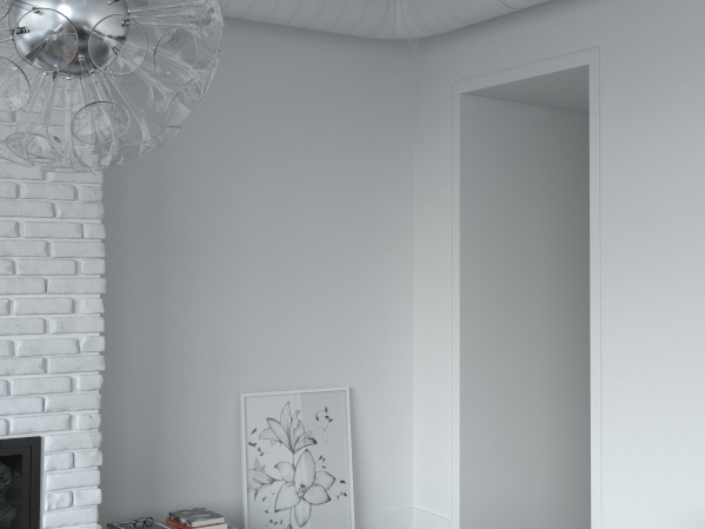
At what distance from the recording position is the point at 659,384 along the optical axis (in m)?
4.37

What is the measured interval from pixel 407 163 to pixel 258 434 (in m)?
1.71

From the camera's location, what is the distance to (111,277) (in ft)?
16.1

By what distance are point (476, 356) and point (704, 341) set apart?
1.59 metres

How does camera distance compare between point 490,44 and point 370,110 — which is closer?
point 490,44

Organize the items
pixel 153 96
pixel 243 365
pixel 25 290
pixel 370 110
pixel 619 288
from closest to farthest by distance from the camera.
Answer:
pixel 153 96 < pixel 25 290 < pixel 619 288 < pixel 243 365 < pixel 370 110

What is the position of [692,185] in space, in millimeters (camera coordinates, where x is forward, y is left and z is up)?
(4222, -1379, 320)

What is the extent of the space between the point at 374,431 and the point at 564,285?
4.43 feet

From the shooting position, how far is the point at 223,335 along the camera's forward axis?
205 inches

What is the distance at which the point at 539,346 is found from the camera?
19.1 ft

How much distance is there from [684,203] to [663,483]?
1162 millimetres

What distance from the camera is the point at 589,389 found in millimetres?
6014

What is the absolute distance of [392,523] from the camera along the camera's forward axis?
5747mm

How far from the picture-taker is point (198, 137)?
5.14 m

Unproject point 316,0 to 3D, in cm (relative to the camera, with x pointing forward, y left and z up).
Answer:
(496, 17, 126)

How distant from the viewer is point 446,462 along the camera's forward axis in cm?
559

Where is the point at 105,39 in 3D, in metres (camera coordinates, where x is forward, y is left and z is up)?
(1.73, 0.41, 0.38)

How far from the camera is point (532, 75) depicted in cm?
503

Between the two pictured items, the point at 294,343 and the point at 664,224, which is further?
the point at 294,343

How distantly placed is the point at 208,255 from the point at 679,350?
89.4 inches

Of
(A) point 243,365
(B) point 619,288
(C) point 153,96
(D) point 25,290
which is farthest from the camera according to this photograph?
(A) point 243,365

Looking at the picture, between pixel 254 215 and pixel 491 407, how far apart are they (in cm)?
163

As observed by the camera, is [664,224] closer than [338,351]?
Yes
